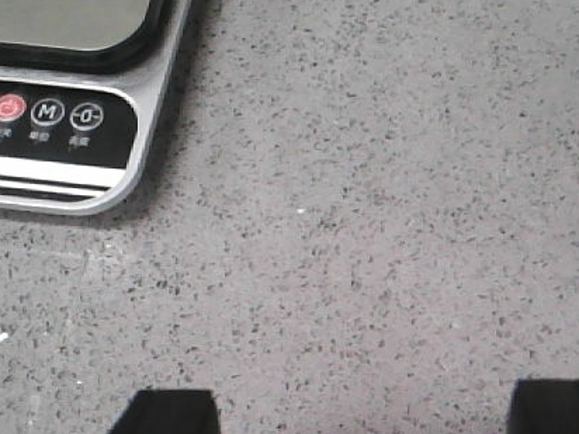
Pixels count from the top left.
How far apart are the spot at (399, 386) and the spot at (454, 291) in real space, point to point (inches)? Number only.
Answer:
1.6
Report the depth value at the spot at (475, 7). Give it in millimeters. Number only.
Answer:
310
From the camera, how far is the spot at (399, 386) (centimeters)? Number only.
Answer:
22.9
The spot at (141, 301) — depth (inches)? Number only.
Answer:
9.8
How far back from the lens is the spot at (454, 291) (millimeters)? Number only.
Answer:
244
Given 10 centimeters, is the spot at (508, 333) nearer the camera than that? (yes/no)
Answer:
no
